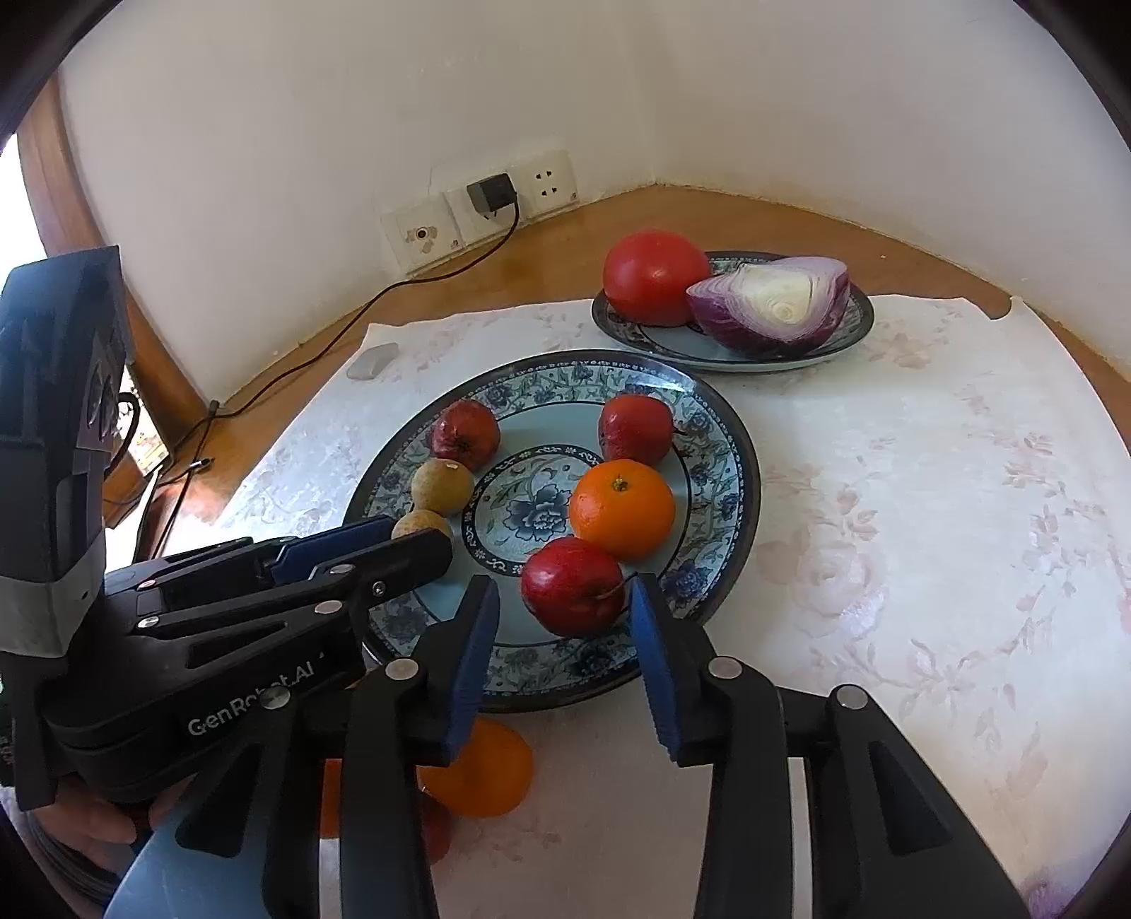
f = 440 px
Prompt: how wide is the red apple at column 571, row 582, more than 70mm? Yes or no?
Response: no

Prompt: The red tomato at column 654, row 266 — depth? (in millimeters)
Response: 218

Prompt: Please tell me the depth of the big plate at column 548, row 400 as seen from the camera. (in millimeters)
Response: 219

